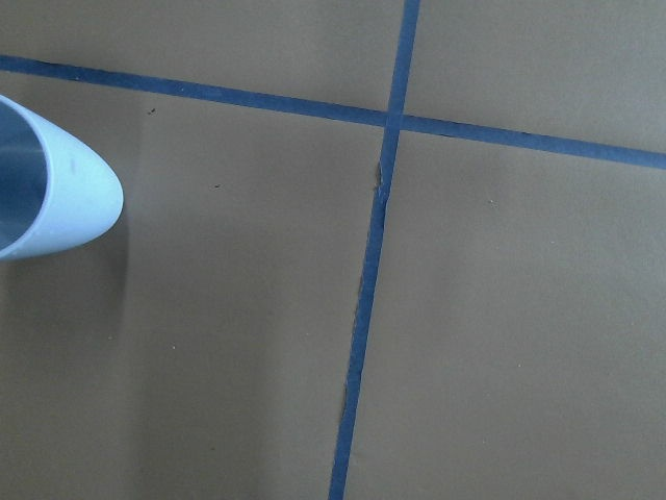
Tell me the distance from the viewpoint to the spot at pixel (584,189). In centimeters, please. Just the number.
32.3
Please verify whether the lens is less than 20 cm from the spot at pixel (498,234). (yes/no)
no
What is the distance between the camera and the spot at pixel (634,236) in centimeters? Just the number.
32.5
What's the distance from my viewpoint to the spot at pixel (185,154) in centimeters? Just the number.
32.0
